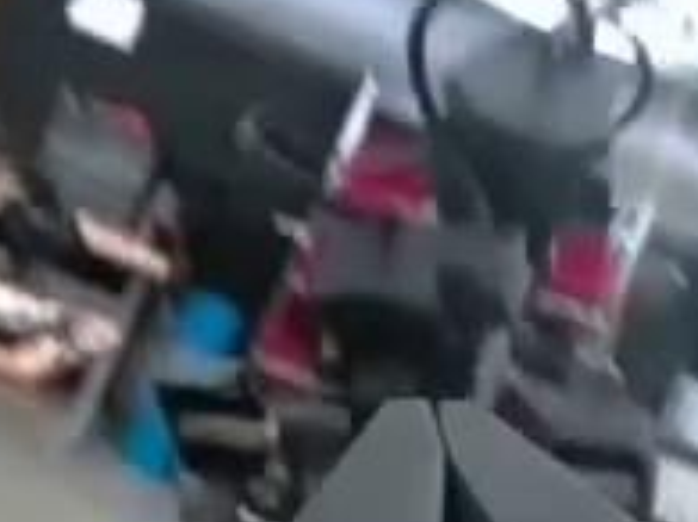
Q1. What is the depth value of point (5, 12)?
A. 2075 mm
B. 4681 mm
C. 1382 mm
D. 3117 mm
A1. B.

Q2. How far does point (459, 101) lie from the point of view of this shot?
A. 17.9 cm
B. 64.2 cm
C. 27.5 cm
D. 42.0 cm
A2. D.

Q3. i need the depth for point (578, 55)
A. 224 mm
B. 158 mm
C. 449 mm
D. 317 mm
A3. C.

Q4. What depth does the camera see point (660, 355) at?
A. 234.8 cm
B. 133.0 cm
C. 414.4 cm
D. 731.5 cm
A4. C.

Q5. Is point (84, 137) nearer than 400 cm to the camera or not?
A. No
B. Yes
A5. A.

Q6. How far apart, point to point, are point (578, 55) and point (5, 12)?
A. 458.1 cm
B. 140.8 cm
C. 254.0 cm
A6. A.

